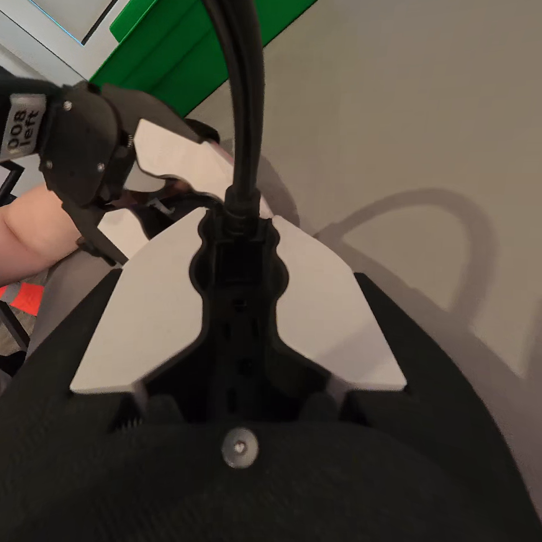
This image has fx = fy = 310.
Distance of the spot at <104, 190> from the lens? Answer in cm. No need to be exact.
Answer:
Around 18 centimetres.
Give me the range from the camera to the spot at <54, 15>. Answer in cm. No need to be exact.
Answer:
Around 188 centimetres.
Give me the range from the camera to the spot at <201, 354>. Answer in cm. No need to be exact.
Answer:
Around 7 centimetres.
Depth comparison between the spot at <286, 115> and the spot at <281, 308>: which is farther?
Answer:
The spot at <286, 115>.
How far back from the lens is the spot at <66, 248>? Answer in cm. No need to be exact.
Answer:
Around 40 centimetres.
camera to the spot at <103, 331> distance pls
Answer in cm. No need to be exact.
Answer:
Around 7 centimetres.
